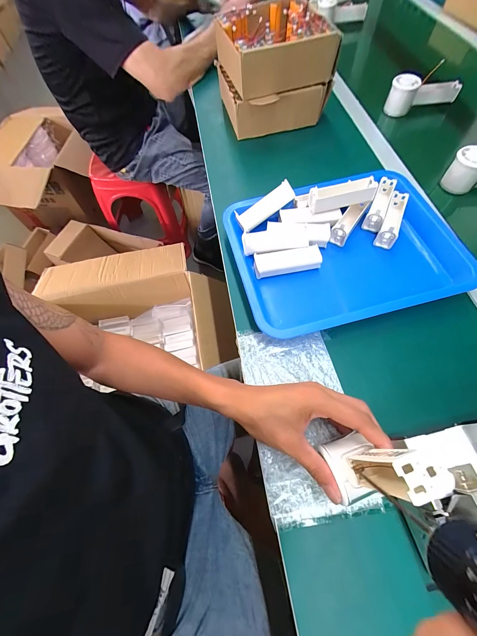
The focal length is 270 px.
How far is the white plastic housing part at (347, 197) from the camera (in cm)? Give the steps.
Edge pixels: (308, 202), (377, 187)
True span ≈ 11.6 cm
Span in pixels = √((377 − 308)² + (202 − 187)²) = 71 px
Distance from the camera = focal length × true span / span in pixels = 270 × 11.6 / 71 = 44.1 cm
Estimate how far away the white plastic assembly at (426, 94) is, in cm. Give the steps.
Edge pixels: (383, 105), (462, 84)
True span ≈ 18.7 cm
Span in pixels = √((462 − 383)² + (105 − 84)²) = 82 px
Distance from the camera = focal length × true span / span in pixels = 270 × 18.7 / 82 = 61.6 cm
